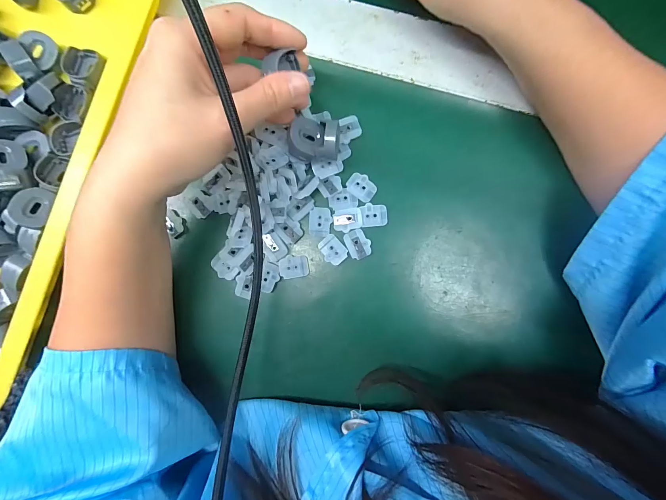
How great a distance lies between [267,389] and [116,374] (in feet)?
0.322

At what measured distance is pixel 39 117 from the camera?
226 mm

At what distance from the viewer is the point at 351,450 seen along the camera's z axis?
6.96 inches

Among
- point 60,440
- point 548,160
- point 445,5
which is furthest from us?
point 548,160

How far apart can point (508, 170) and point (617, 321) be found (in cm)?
12.2

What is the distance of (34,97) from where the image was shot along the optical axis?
0.218 meters

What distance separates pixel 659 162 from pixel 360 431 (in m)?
0.224

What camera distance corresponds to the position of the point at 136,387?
0.178 metres

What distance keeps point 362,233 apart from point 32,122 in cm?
25.6

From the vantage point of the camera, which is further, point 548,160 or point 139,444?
point 548,160

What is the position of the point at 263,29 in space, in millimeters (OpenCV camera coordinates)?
(-38, -121, 170)

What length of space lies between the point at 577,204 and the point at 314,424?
0.773 ft

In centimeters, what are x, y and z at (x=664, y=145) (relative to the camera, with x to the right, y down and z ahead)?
(17.6, -5.5, 16.4)

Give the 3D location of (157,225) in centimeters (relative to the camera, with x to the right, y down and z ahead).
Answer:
(-10.2, -1.4, 18.0)

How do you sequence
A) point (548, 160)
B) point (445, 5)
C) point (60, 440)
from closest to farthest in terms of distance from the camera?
point (60, 440) < point (445, 5) < point (548, 160)

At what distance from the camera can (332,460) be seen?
177mm

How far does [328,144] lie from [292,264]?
3.47 inches

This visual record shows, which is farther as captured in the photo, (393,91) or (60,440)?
(393,91)

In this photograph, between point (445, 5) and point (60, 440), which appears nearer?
point (60, 440)

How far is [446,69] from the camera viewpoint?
230 mm

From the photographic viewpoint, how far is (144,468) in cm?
17.1

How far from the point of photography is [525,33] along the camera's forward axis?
177 mm

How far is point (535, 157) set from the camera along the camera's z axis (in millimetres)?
229
